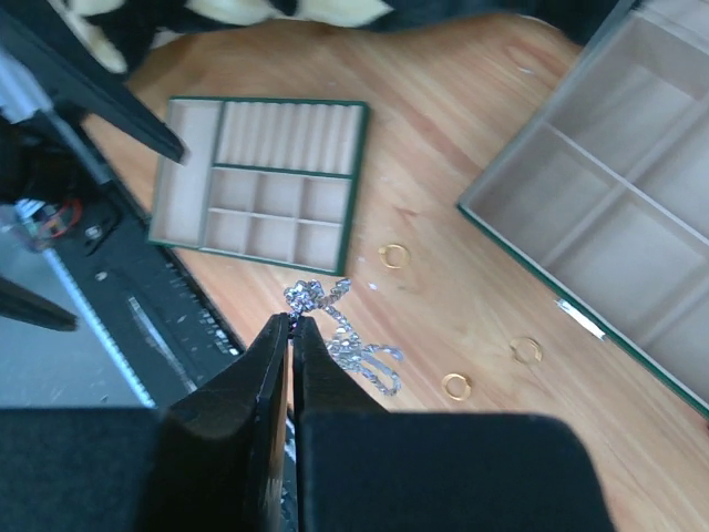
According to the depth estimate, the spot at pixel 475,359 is 40.5 centimetres from the camera.
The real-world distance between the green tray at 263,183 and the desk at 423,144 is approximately 15.5 centimetres.
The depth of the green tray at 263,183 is 45.7 centimetres.
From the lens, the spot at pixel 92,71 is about 14.0 centimetres away.
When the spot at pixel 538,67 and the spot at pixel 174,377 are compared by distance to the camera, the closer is the spot at pixel 538,67.
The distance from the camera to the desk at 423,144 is 42.3 centimetres.
